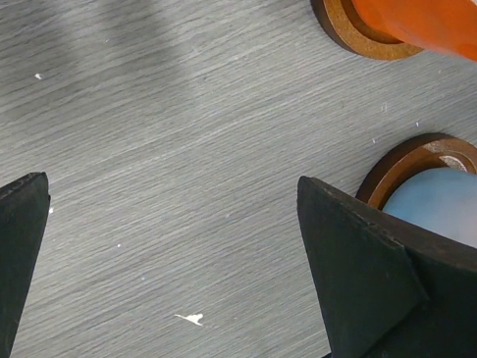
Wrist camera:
(1) How far are the tips of the gripper jaws from the light blue cup (cm)?
Solution: 19.3 cm
(2) how far to the reddish-brown round wooden coaster located at (434, 149) from the fingertips
I need it in cm.
Solution: 21.6 cm
